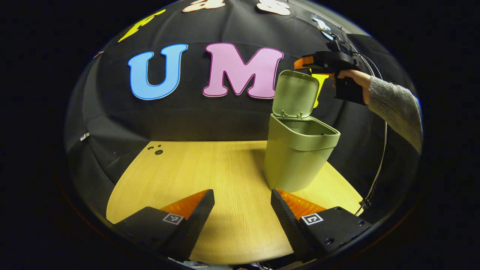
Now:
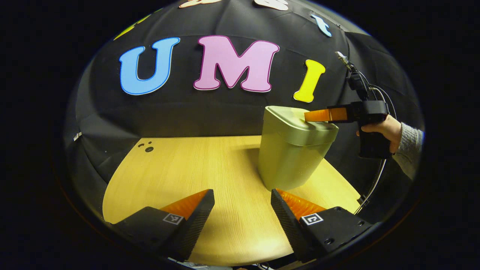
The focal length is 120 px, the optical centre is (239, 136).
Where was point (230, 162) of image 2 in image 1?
[237, 165]
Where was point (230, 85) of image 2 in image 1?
[237, 92]
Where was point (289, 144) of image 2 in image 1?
[292, 148]
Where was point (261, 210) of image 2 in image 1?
[265, 211]
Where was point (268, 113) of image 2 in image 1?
[273, 119]
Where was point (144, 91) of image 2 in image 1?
[155, 96]
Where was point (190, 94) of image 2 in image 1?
[199, 100]
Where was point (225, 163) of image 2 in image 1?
[232, 166]
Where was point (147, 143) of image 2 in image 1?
[157, 146]
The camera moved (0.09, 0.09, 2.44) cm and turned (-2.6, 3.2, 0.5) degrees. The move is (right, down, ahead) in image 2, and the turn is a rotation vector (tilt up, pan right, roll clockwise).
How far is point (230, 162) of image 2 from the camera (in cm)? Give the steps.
Match in image 1: (237, 165)
Lens distortion: too large to triangulate
Depth ~ 49.0 cm
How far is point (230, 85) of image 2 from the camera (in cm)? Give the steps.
Match in image 1: (237, 92)
Lens distortion: too large to triangulate
Depth ~ 47.0 cm
